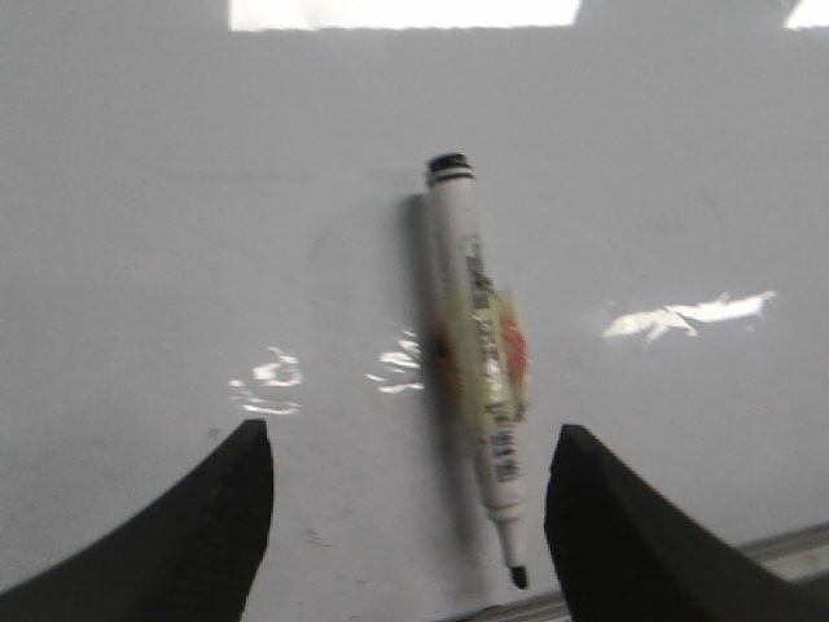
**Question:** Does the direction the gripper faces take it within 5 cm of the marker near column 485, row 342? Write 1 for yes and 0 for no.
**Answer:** 1

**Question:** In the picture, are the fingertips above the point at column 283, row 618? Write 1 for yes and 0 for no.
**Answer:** 1

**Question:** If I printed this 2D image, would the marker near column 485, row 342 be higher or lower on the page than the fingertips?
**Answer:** higher

